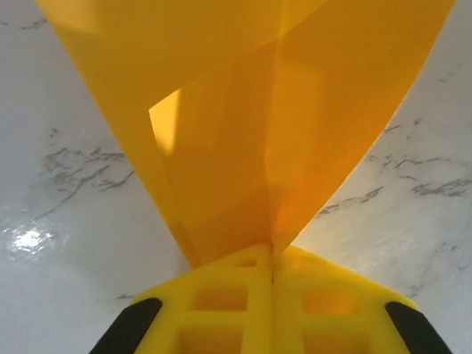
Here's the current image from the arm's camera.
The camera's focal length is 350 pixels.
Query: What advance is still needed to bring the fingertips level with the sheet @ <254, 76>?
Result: 0.022 m
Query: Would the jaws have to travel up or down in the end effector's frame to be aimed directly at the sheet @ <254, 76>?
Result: up
